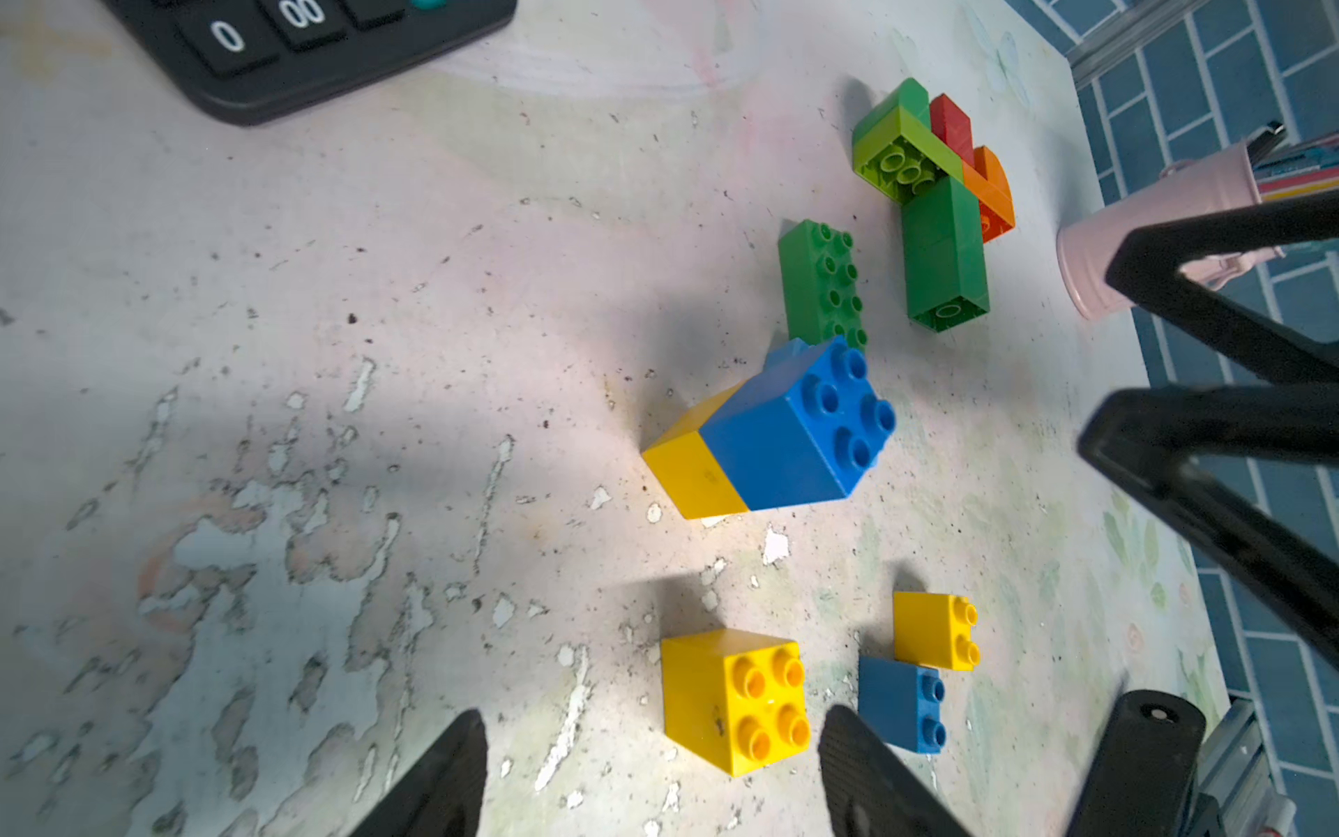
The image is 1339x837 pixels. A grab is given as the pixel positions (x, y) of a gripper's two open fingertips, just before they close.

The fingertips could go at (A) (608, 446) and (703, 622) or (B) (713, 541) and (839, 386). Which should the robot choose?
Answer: B

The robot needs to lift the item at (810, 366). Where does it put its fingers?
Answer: [[729, 363], [808, 507]]

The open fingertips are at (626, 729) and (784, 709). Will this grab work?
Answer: Yes

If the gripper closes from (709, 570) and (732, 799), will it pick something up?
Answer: Yes

